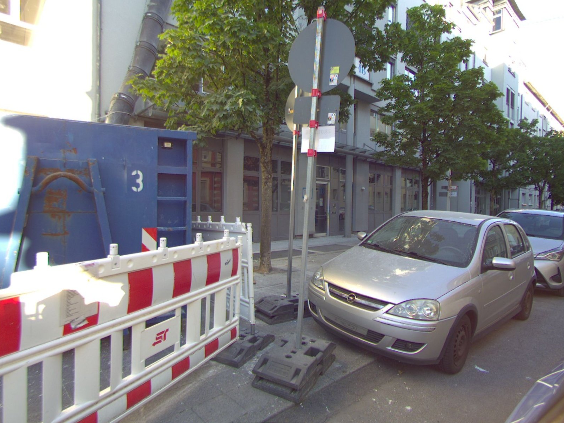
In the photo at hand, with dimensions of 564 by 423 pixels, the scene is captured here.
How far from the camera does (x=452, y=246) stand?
3.98 metres

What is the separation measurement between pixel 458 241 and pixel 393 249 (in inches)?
27.8

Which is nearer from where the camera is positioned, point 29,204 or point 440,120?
point 29,204

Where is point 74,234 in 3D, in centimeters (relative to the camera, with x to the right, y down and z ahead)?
(-190, 20, 312)

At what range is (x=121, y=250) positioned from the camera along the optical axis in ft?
10.8

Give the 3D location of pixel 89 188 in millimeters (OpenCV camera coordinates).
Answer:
(-1701, -198, 3017)

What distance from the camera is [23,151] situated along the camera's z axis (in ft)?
9.49

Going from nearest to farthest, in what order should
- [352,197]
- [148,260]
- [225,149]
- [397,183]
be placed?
[148,260] → [225,149] → [352,197] → [397,183]

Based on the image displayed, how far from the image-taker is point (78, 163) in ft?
10.2

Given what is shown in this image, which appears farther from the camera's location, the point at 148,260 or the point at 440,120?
the point at 440,120

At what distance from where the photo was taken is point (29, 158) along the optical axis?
110 inches

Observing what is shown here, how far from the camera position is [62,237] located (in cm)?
306

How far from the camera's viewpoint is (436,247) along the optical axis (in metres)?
4.07

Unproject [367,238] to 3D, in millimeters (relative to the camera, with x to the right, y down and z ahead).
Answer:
(1112, 345, 4642)

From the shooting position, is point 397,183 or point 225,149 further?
point 397,183

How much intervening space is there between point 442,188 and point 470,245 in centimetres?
2395

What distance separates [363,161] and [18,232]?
50.7ft

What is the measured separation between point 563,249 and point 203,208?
28.3ft

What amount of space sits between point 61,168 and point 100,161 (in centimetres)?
34

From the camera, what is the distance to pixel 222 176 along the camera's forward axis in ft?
36.8

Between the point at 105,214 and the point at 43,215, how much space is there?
0.53 meters

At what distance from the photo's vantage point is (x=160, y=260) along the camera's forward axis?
753cm

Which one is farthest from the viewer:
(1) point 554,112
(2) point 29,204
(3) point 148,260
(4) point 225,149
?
(1) point 554,112
